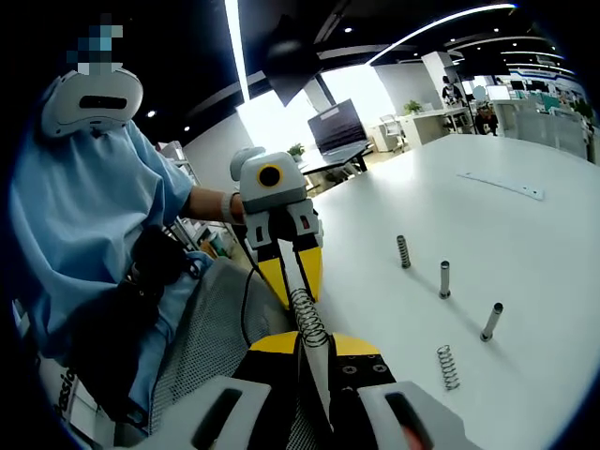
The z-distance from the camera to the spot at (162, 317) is fifteen centimetres.
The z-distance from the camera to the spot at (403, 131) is three hundred thirty-eight centimetres.
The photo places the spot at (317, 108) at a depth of three hundred fifty-six centimetres.
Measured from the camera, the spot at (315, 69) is sixty-four centimetres away.
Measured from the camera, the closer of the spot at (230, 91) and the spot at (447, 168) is the spot at (447, 168).
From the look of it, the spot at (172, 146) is two hundred twenty-four centimetres from the camera.
